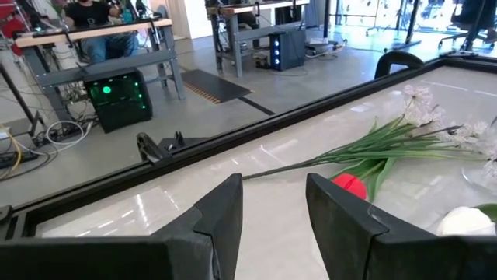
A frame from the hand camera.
(1) With pixel x growing to the right, is the blossom sprig's x-coordinate larger or smaller than the gripper's in the camera image?
Solution: larger
(2) If the image is split into two equal columns numbered 0 and 1 from the left, which holds the blossom sprig, column 0 or column 1?
Solution: column 1
